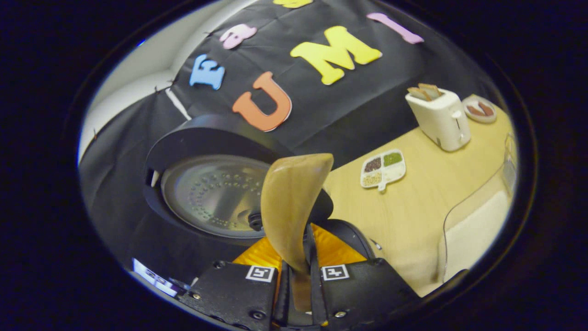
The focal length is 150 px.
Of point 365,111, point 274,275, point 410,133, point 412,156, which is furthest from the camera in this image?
point 365,111

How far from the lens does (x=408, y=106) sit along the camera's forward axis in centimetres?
46.8

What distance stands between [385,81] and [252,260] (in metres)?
0.761

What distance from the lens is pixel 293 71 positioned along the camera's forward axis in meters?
0.561

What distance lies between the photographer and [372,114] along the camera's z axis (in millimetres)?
564

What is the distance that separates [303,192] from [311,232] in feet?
0.240

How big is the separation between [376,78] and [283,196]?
2.326ft

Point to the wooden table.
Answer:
[427, 202]

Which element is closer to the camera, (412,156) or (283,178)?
(283,178)

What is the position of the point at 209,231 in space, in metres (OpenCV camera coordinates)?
(-0.161, 0.132, 0.219)

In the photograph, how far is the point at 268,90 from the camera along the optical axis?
0.632m

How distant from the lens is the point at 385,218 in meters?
0.310

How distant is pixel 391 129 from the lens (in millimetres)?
565

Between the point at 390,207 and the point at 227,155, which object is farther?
the point at 390,207

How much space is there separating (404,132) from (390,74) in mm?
320

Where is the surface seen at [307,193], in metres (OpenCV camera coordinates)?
(0.005, 0.014, 0.073)

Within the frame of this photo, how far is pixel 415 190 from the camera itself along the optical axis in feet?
0.938

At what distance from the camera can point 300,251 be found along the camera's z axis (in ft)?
0.278
